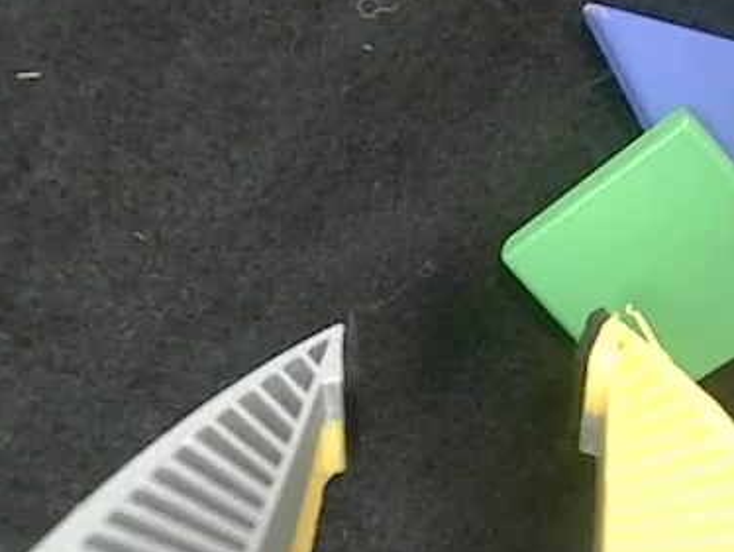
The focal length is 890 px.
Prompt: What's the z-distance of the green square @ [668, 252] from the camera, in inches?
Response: 5.3 inches.

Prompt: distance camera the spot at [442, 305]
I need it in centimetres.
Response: 14.7 centimetres.

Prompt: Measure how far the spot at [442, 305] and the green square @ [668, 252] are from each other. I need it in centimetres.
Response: 3.7 centimetres.

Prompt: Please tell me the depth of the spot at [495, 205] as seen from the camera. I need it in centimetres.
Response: 14.3 centimetres.

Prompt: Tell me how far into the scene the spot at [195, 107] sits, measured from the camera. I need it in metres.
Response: 0.139 metres.

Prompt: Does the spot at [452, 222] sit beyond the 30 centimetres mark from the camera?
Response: No.

